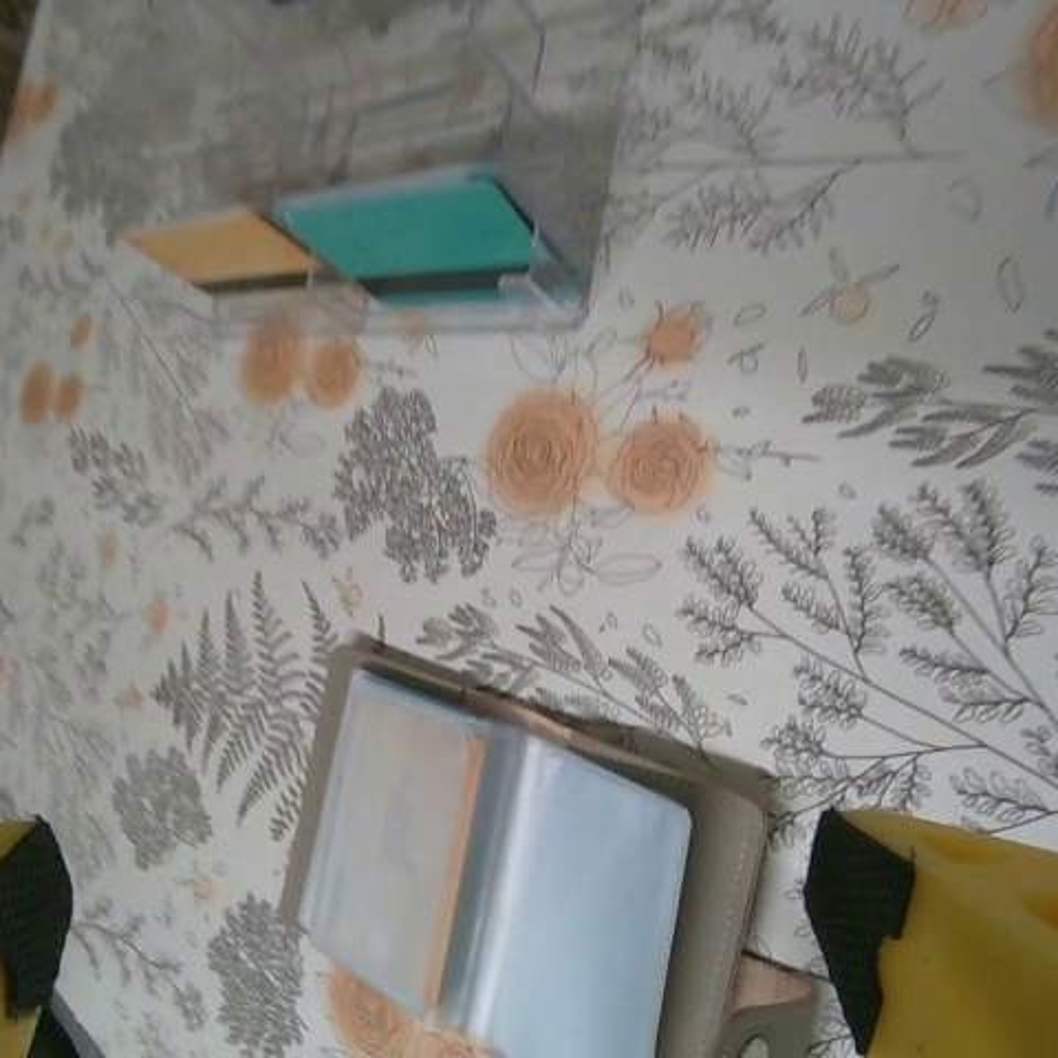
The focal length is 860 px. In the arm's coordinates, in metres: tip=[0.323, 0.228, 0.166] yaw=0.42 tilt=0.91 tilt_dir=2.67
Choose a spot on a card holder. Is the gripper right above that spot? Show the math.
Card holder: pixel (728, 1001)
Going straight down, the gripper lands at: (834, 774)
Gap right in the image ≈ -0.030 m
Gap up in the image ≈ -0.055 m
Image right, in the arm's axes = (cos(yaw), sin(yaw)) = (cos(0.42), sin(0.42)) = (0.913, 0.408)
Image up, in the arm's axes = (-sin(yaw), cos(yaw)) = (-0.408, 0.913)
Move = gap right · image right + gap up · image up = -0.030 · (0.913, 0.408) + (-0.055) · (-0.408, 0.913) = (-0.005, -0.062) m
Target = tip + move = (0.323, 0.228) + (-0.005, -0.062) = (0.318, 0.166) m
Distance to move = √((-0.005)² + (-0.062)²) = 0.062 m
Lined up (within 0.02 m)? 0.062 ≥ 0.02, so no
